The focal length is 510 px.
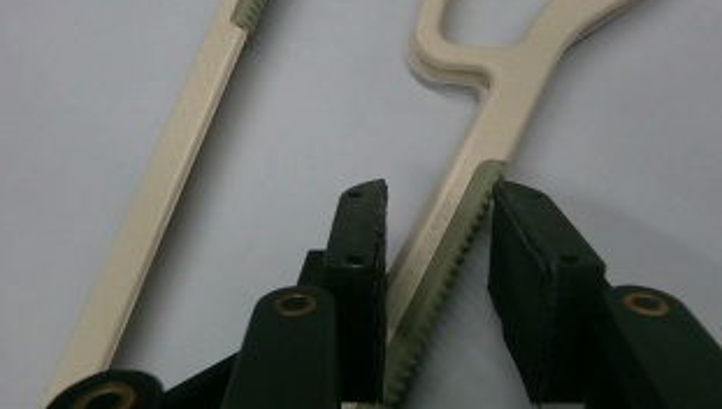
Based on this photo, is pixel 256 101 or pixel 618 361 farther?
pixel 256 101

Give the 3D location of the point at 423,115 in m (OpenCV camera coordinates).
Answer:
(0.016, -0.023, 0.126)

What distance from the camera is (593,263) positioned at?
67 mm

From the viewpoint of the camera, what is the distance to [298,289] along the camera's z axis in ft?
0.240

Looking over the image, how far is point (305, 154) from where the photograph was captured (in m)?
0.131

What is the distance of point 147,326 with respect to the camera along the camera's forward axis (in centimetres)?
12.6

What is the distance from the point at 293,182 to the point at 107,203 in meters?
0.053

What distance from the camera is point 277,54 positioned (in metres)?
0.143

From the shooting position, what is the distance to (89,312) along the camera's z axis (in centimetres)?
13.0

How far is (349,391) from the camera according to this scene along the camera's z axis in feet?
0.258

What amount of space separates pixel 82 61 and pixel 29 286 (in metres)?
0.070

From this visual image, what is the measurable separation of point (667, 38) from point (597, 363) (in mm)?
89

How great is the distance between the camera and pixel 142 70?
0.154 metres

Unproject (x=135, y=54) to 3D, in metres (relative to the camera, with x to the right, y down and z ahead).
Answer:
(-0.068, -0.046, 0.157)

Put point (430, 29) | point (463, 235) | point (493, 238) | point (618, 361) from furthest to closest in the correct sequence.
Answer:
1. point (430, 29)
2. point (463, 235)
3. point (493, 238)
4. point (618, 361)

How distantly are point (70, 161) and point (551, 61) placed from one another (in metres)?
0.134

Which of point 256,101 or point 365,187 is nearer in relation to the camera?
point 365,187
